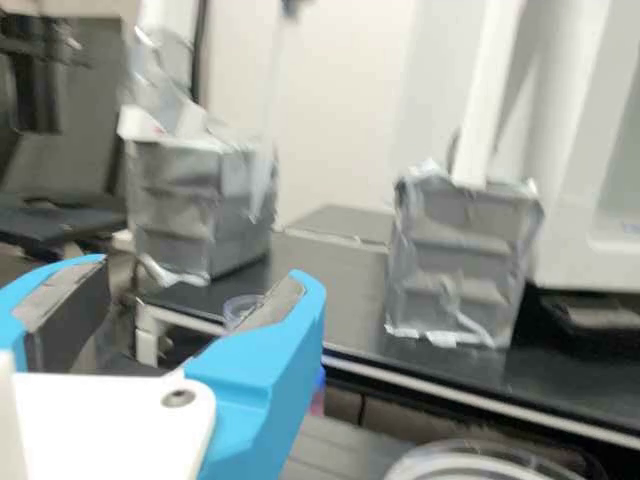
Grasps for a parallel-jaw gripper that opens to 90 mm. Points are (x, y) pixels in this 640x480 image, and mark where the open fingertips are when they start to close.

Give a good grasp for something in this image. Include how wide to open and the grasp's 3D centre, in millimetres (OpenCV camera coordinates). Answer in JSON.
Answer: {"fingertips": [[116, 111], [169, 99]], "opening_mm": 56, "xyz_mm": [-149, -111, 361]}

